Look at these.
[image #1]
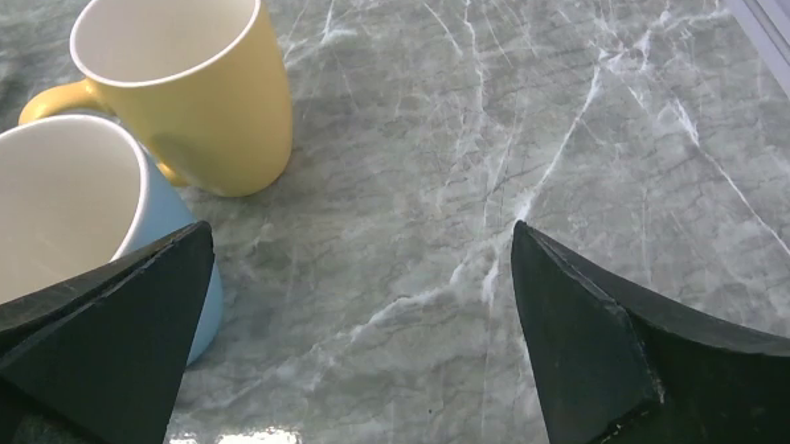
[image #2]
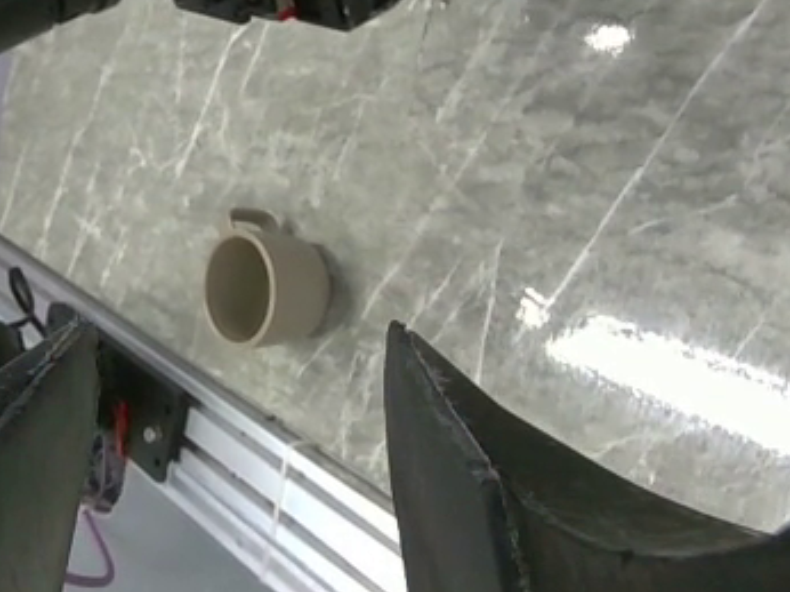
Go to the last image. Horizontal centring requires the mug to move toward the right.
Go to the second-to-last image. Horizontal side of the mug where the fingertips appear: right
